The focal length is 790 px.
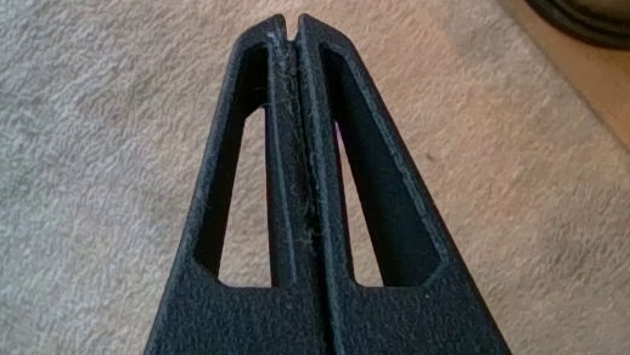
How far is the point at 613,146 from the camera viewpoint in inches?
29.46

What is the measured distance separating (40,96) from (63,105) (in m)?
0.02

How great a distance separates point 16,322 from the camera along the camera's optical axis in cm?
66.1

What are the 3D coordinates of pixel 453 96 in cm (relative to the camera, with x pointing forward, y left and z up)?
(73.3, -12.2, 7.4)

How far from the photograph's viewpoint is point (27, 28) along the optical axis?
2.252ft

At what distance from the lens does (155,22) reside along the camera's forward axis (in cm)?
70.3

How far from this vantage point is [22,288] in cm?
66.4

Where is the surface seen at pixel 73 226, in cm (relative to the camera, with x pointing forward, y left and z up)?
(67.5, 20.8, -4.3)

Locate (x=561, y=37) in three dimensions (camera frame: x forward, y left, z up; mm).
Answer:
(753, -225, 130)

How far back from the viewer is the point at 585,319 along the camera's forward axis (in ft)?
2.39

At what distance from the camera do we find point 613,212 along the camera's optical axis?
741 mm

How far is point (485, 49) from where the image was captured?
74.2 cm

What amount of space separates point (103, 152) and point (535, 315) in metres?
0.40

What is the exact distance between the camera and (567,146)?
742mm

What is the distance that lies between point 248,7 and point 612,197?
1.195ft

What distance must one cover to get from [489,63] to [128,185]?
1.128 feet

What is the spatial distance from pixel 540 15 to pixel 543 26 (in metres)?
0.01

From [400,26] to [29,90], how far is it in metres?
0.34
